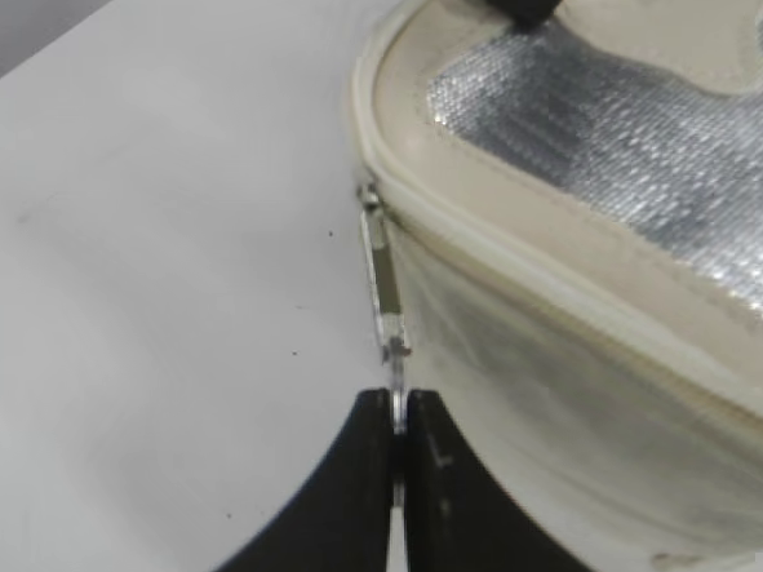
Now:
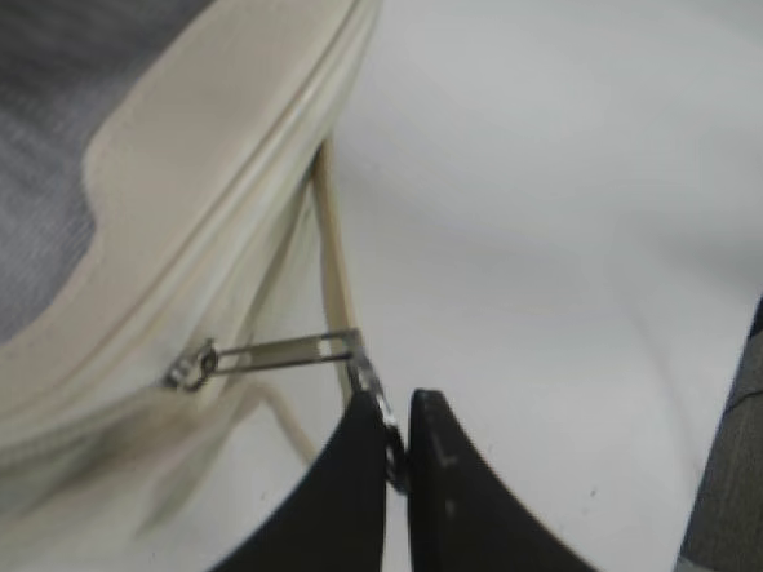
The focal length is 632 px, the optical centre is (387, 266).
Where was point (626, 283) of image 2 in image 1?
out of view
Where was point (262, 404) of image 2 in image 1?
out of view
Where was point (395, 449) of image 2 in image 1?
on the gripper
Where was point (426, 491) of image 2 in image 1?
on the gripper
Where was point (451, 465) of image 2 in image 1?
on the gripper
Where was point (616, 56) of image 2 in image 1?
out of view
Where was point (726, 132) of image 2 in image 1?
out of view
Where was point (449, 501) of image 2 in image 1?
on the gripper
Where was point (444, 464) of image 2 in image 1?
on the gripper
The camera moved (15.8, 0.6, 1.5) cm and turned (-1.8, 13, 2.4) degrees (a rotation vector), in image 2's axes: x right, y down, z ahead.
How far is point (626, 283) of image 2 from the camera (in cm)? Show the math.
Match in image 1: out of view, so can't triangulate
Estimated depth ≈ 25.5 cm
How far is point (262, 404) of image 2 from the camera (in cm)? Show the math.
Match in image 1: out of view, so can't triangulate
Estimated depth ≈ 22.1 cm
